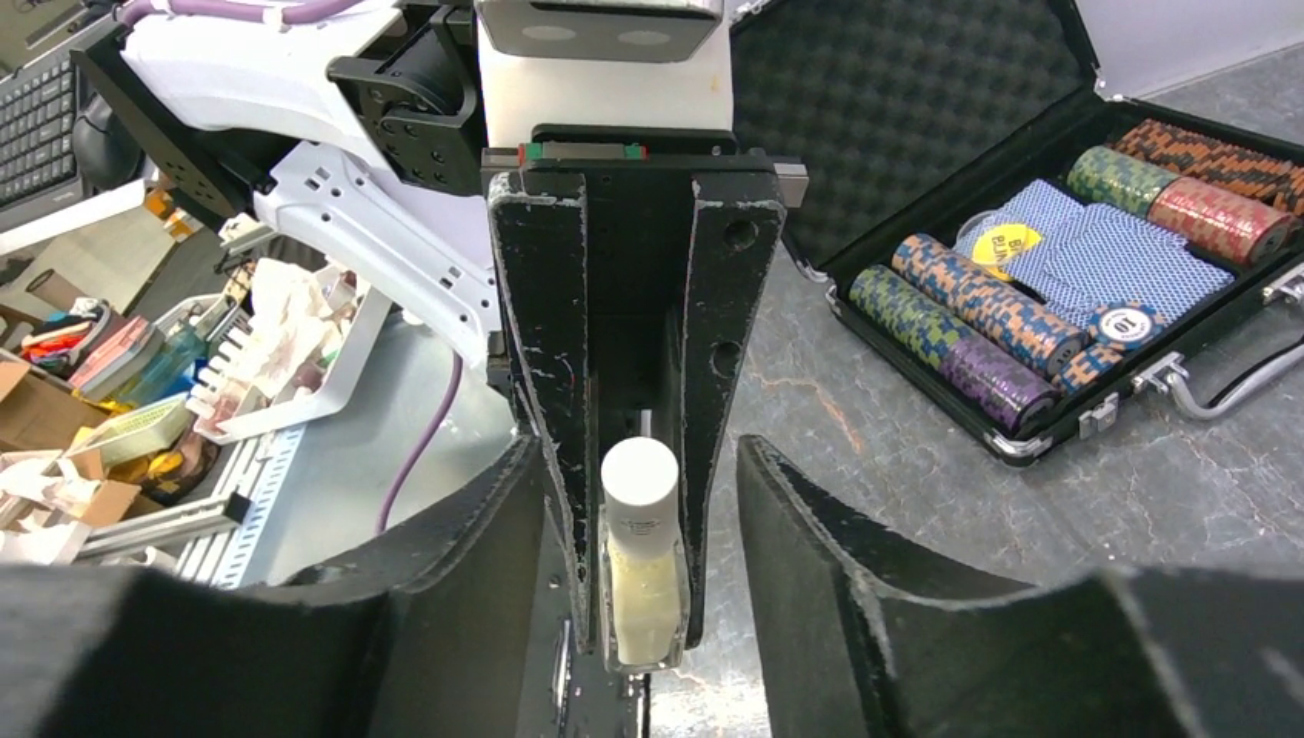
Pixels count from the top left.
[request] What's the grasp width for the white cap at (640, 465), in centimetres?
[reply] 1.4 centimetres
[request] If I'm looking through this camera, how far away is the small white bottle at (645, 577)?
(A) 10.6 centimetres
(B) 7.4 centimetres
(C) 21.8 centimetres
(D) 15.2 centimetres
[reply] D
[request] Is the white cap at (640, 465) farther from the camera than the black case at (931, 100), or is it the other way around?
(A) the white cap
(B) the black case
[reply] B
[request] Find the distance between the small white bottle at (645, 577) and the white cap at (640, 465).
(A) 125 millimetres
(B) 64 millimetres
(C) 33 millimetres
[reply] C
